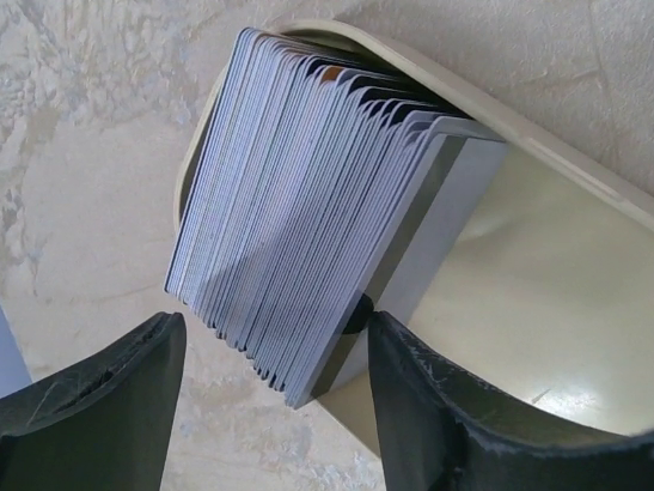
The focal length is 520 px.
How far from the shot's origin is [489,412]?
0.079m

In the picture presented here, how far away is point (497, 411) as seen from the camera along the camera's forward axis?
7.9 centimetres

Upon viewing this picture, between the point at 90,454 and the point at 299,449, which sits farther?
the point at 299,449

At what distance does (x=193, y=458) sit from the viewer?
271 millimetres

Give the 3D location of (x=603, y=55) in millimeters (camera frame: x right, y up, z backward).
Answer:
(75, 52, -141)

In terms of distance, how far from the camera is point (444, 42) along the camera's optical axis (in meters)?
0.160

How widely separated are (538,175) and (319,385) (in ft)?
0.292

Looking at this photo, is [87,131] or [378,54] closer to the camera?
[378,54]

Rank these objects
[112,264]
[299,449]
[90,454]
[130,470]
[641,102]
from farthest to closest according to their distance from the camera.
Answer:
[112,264] → [299,449] → [641,102] → [130,470] → [90,454]

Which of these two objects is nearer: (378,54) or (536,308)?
(378,54)

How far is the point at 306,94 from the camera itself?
0.122 m

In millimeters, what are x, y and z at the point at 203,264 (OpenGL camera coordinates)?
(-37, -5, -150)

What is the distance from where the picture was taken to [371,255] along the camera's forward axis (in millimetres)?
125

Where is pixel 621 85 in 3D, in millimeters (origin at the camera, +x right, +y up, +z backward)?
(79, 43, -141)

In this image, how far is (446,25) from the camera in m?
0.159

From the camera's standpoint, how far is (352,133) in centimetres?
11.9

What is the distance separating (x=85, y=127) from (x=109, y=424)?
0.205m

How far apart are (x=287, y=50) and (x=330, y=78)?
14mm

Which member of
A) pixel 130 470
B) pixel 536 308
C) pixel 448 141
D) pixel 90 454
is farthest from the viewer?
pixel 536 308

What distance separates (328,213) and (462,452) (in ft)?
0.235

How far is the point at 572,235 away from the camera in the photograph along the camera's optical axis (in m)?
0.153

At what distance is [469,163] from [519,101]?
0.034 metres

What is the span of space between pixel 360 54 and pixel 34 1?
0.195 meters
